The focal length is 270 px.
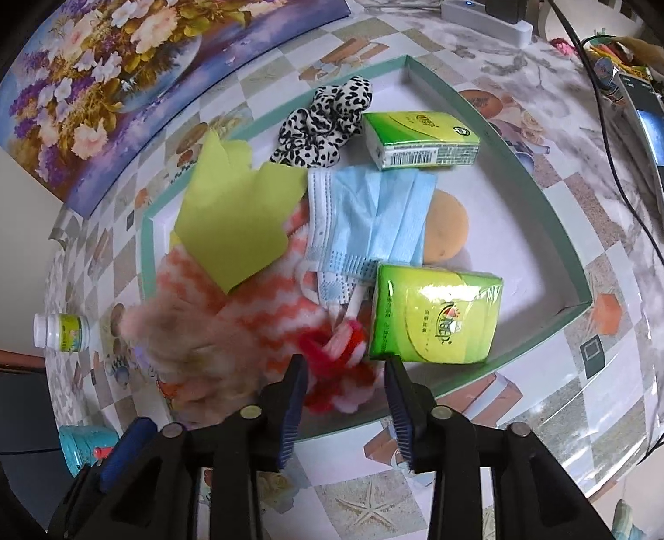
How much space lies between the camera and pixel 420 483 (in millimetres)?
122

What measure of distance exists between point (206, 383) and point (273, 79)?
0.305 m

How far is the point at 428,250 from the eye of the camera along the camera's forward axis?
138 millimetres

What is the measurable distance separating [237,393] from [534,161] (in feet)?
0.806

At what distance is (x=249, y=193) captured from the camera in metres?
0.168

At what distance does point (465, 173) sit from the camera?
0.157 metres

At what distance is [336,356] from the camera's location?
0.418ft

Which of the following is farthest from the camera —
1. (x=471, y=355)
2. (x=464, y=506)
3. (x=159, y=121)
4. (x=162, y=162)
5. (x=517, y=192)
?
(x=159, y=121)

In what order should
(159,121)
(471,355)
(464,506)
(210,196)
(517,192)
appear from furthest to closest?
(159,121) → (210,196) → (517,192) → (471,355) → (464,506)

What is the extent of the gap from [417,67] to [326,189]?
0.142 m

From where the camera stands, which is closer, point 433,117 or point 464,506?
point 464,506

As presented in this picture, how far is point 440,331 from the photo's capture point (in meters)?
0.111

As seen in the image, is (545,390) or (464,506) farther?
(545,390)

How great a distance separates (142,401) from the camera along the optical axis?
21.1cm

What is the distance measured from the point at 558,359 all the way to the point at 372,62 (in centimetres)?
30.1

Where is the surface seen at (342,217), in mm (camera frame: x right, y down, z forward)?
(5, -29, 144)

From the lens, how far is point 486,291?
0.371 ft

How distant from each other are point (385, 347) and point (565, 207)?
16.3 centimetres

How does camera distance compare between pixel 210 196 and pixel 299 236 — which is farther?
pixel 210 196

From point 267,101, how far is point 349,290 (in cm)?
22.8

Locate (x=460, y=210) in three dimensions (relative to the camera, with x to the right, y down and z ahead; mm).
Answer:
(74, -36, 140)

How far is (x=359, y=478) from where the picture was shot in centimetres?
13.5

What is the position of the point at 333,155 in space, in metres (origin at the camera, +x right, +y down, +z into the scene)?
(0.000, -0.080, 0.174)
